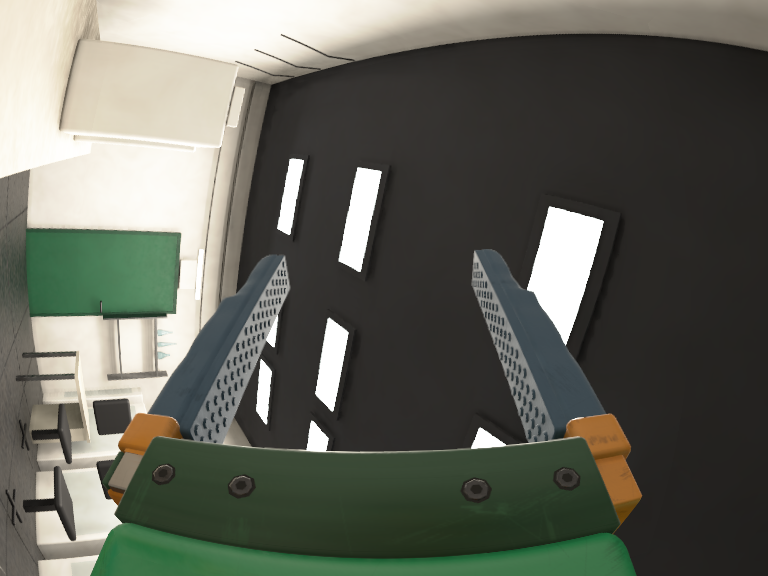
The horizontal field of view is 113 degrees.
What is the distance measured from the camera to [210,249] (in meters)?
4.948

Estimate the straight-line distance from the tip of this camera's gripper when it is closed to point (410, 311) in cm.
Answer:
249.9

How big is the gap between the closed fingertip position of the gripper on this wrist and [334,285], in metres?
3.233

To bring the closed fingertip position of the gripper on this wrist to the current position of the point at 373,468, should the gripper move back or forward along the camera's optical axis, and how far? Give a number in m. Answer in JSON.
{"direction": "back", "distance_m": 0.110}

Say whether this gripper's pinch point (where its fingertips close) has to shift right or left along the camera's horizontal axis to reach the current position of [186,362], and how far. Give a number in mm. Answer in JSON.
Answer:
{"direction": "left", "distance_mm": 53}

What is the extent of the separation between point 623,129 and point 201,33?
3.340 metres

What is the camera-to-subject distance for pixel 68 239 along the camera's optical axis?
3608 mm

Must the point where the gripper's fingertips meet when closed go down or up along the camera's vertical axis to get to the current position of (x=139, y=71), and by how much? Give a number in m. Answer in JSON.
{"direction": "up", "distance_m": 0.844}

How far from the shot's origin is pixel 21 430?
96.17 inches

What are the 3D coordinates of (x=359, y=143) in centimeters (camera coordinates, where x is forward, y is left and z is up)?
(309.9, 20.4, 120.3)

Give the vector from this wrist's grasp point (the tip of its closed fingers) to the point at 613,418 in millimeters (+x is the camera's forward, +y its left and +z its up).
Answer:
(-95, -53, -37)

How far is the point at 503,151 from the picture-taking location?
6.759 ft

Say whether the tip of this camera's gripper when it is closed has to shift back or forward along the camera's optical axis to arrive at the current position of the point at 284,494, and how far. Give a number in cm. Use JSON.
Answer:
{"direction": "back", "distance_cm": 11.5}

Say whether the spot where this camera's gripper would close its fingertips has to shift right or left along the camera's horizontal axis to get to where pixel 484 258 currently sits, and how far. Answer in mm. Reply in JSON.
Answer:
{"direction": "right", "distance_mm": 43}

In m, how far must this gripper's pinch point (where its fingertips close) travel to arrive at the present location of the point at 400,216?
2.608

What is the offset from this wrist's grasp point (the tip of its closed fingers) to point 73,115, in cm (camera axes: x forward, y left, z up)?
(89.0, 118.6, 65.2)

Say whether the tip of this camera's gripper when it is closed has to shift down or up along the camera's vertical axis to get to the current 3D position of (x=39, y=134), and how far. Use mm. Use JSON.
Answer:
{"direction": "up", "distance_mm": 446}

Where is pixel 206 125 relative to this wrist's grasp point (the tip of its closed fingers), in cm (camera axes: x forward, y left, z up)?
(125.7, 74.2, 67.3)

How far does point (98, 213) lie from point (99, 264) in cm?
63.5

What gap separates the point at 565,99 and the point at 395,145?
134.4cm
